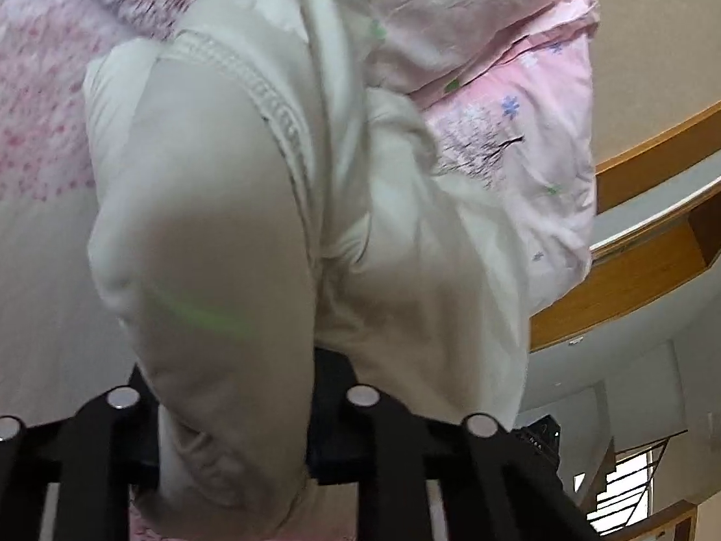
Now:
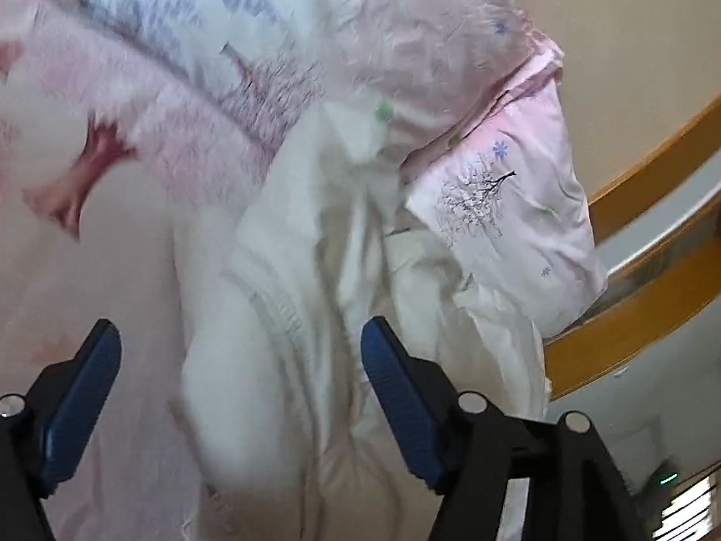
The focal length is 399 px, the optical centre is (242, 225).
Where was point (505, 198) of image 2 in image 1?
[507, 168]
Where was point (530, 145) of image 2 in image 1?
[547, 109]
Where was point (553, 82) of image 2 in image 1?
[585, 37]
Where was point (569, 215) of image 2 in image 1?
[575, 197]
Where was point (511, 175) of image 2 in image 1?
[519, 140]
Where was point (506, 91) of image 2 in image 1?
[524, 37]
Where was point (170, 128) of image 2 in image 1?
[11, 53]
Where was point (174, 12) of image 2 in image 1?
out of view
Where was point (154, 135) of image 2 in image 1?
out of view
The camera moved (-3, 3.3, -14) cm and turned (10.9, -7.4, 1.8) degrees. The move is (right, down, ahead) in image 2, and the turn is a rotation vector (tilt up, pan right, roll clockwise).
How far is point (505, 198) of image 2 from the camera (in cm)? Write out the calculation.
Match in image 1: (507, 168)
Lens distortion: too large to triangulate
Estimated depth ~ 48.4 cm
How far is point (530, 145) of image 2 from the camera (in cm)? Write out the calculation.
Match in image 1: (547, 109)
Lens distortion: too large to triangulate
Estimated depth ~ 43.6 cm
